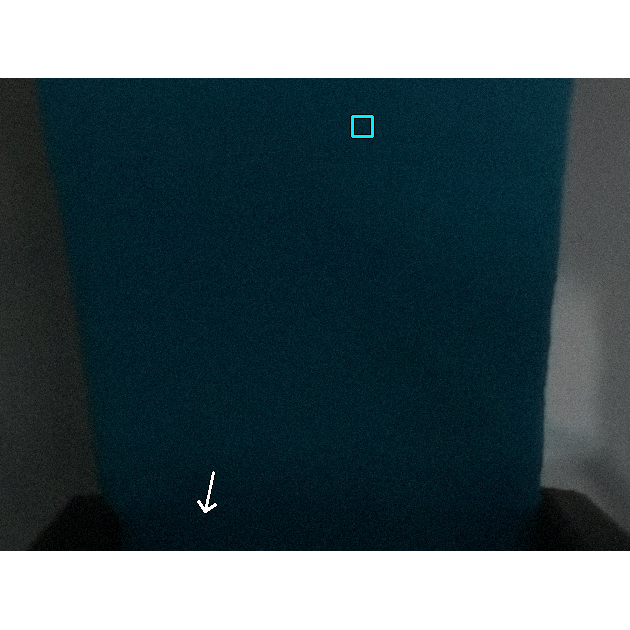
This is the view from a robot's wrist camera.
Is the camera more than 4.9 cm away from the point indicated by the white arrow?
Yep.

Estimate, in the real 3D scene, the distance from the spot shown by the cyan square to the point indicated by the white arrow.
Approx. 4.3 cm.

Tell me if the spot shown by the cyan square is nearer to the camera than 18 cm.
Yep.

